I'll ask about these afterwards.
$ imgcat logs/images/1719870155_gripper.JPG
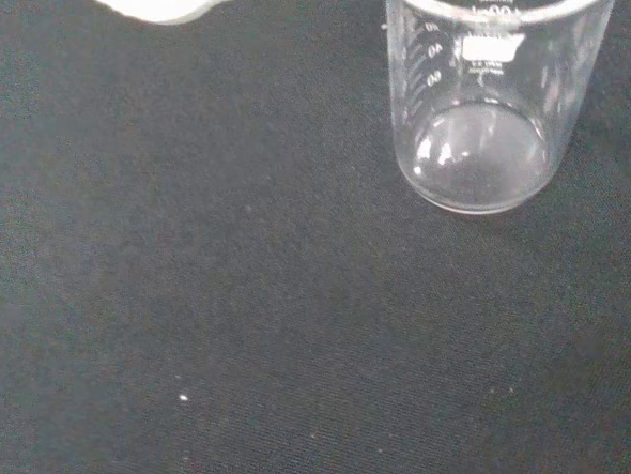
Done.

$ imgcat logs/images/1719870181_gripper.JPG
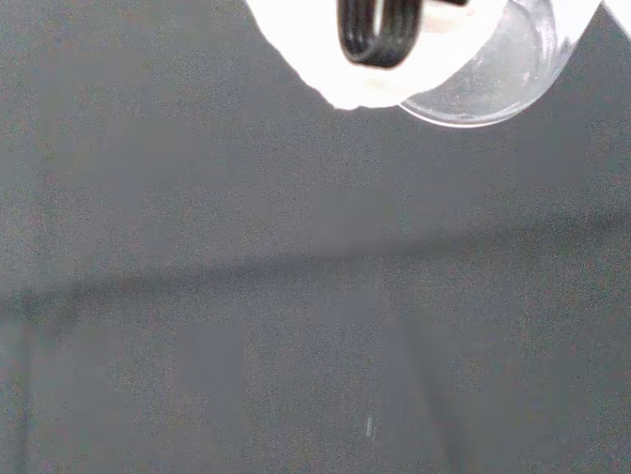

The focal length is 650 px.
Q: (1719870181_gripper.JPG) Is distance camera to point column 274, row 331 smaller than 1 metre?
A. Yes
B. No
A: A.
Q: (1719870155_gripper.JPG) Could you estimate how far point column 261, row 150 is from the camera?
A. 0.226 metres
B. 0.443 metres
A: A.
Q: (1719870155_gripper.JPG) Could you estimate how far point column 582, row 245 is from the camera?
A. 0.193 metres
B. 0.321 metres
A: A.
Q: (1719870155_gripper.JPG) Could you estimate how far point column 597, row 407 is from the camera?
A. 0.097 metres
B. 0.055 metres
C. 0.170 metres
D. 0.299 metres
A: C.
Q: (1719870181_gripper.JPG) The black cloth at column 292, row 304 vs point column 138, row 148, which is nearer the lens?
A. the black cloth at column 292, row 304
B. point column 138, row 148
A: A.
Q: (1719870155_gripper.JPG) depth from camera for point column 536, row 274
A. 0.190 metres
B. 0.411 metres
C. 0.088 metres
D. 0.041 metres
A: A.
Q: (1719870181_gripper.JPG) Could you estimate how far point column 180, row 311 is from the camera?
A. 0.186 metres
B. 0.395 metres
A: B.
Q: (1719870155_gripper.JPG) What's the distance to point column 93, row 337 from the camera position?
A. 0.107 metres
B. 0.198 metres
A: B.
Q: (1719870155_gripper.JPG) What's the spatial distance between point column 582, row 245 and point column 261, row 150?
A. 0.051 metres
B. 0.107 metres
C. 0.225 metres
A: B.
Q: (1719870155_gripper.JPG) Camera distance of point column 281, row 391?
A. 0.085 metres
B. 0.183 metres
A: B.
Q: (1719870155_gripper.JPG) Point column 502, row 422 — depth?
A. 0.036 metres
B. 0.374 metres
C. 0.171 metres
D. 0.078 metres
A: C.
